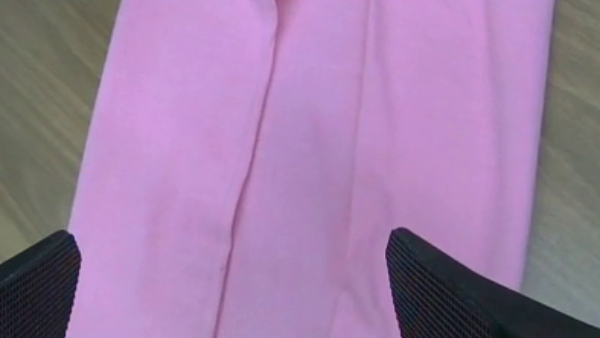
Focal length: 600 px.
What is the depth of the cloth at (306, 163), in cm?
32.7
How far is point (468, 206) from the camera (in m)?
0.291
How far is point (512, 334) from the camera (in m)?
0.083
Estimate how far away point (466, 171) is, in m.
0.293
